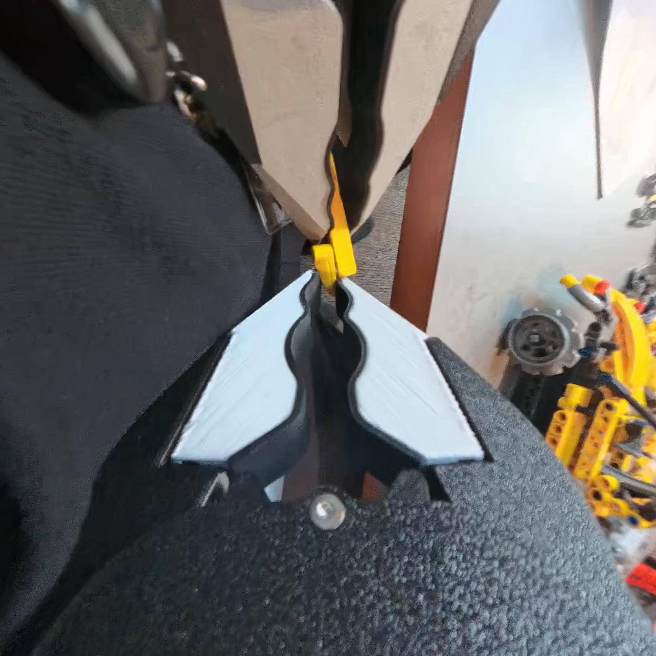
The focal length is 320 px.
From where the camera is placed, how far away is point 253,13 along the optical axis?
57 mm

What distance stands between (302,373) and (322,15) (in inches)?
4.85

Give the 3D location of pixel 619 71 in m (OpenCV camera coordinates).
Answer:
(0.178, -0.157, 0.183)

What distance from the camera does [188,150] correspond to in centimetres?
8.3

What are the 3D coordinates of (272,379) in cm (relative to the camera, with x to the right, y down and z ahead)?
(-1.4, 1.3, 8.2)

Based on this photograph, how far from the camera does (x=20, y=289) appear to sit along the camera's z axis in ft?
0.203

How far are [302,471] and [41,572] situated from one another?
0.369 feet

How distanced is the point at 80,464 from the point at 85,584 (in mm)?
26

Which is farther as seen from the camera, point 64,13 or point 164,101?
point 164,101

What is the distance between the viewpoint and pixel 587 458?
0.184 metres

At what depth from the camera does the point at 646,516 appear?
0.163 m

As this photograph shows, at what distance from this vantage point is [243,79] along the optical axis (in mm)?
65

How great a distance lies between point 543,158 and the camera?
0.175 metres

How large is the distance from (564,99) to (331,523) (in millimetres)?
240

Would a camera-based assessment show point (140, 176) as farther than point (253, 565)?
Yes

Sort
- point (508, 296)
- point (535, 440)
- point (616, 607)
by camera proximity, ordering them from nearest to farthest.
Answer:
1. point (616, 607)
2. point (535, 440)
3. point (508, 296)

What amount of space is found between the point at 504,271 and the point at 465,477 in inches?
6.23

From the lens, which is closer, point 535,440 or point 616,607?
point 616,607

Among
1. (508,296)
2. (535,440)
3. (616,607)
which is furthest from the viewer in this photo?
(508,296)

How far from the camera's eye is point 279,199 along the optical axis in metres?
0.105

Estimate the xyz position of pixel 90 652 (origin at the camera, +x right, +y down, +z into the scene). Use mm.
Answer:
(-29, 39, 41)

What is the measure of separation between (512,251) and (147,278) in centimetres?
19.0

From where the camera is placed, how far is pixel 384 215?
2.890 ft
